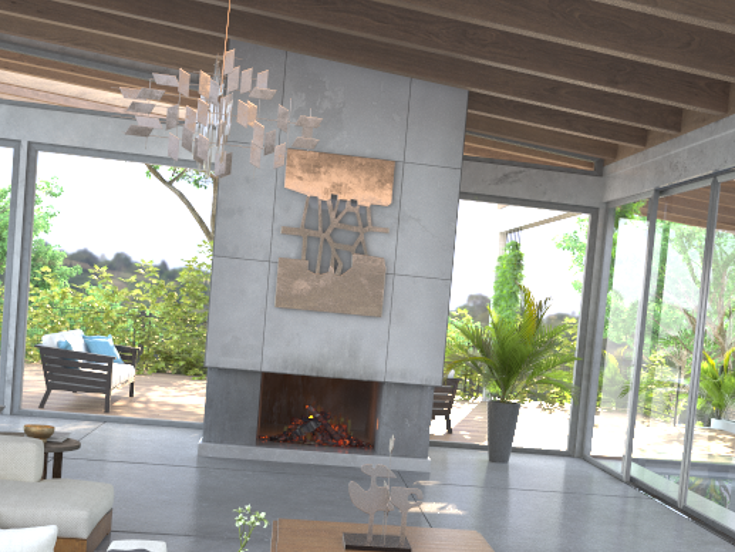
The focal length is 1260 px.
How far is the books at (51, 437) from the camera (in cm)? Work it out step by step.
Opposite edges: (25, 436), (73, 436)
Real span ≈ 29.2 cm
Span in the image = 73 - 25 = 48 px
Depth = focal length × real span / span in the image = 1260 × 29.2 / 48 = 766.5 cm
